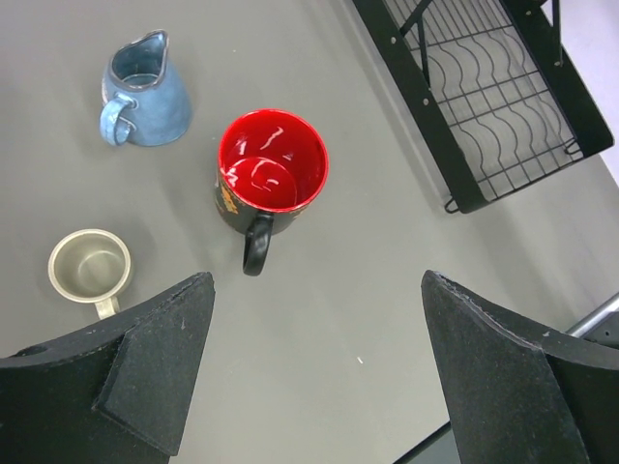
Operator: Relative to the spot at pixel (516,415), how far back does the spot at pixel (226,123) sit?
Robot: about 387 millimeters
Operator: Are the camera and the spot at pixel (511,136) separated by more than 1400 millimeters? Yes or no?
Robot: no
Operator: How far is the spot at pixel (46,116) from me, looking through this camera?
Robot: about 408 millimeters
